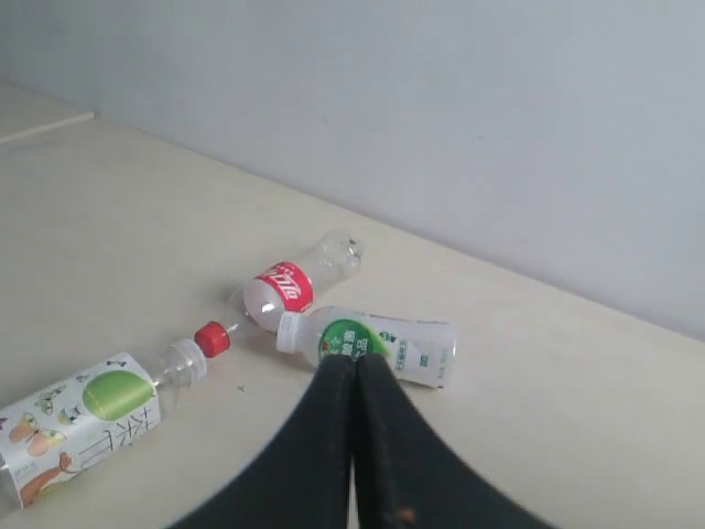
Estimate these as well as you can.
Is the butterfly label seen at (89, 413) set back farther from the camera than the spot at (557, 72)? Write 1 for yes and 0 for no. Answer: 0
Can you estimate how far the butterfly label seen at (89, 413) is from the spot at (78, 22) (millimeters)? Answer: roughly 752 millimeters
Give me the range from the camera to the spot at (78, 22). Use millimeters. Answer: roughly 914 millimeters
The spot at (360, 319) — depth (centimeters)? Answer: roughly 51.3 centimeters
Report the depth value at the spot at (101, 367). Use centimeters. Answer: roughly 44.7 centimeters
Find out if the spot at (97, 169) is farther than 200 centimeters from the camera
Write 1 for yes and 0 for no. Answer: 0
